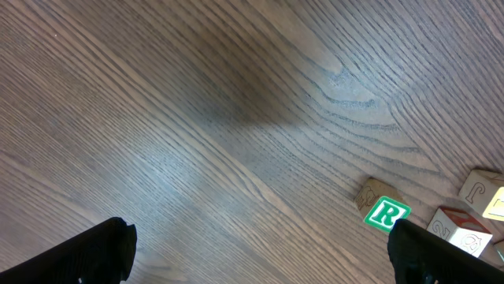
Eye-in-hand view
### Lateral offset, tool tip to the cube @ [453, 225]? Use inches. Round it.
right: 7

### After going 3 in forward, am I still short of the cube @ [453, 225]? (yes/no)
yes

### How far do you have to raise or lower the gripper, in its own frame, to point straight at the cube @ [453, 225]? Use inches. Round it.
down: 4

